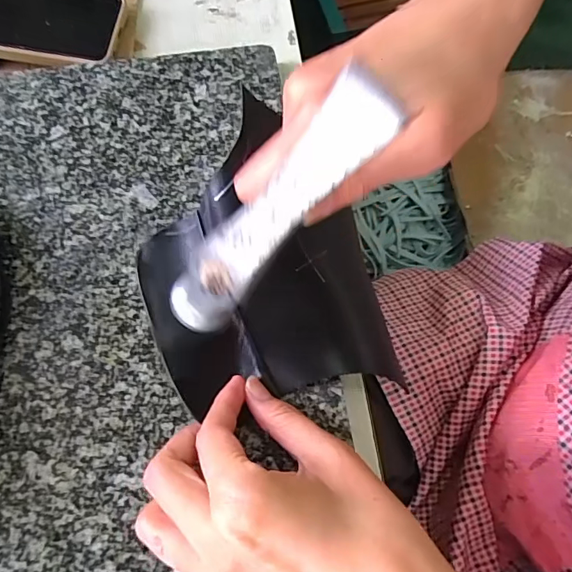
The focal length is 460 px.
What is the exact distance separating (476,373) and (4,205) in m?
0.365

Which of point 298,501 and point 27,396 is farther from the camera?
point 27,396

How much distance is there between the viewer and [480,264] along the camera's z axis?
465mm

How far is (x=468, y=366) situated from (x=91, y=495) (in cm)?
29.6

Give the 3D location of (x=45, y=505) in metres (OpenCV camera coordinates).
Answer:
(-0.123, 0.112, 0.220)

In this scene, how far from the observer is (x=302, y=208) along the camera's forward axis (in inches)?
5.80

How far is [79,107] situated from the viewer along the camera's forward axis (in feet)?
1.058

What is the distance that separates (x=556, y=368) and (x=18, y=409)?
14.21 inches

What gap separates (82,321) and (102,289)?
0.022 m

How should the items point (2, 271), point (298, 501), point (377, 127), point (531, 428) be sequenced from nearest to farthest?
point (377, 127) → point (298, 501) → point (2, 271) → point (531, 428)

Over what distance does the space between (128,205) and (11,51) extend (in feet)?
0.550

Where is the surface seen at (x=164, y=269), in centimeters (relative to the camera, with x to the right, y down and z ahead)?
(-7.4, -1.0, 27.2)

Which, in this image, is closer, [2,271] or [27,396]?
[27,396]

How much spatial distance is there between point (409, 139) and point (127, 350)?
181 mm

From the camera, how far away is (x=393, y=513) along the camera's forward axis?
181 mm

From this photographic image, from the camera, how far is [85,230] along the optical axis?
0.931ft

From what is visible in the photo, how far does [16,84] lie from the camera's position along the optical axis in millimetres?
329

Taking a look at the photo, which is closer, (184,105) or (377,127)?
(377,127)

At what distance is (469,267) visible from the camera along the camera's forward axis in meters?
0.474

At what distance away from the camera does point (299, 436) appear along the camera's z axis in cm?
21.5

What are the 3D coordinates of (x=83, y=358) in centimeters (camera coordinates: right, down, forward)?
(-11.6, 4.1, 25.2)

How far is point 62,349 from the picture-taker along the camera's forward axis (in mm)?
253

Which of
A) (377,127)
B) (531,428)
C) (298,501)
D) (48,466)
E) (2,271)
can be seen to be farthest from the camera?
(531,428)
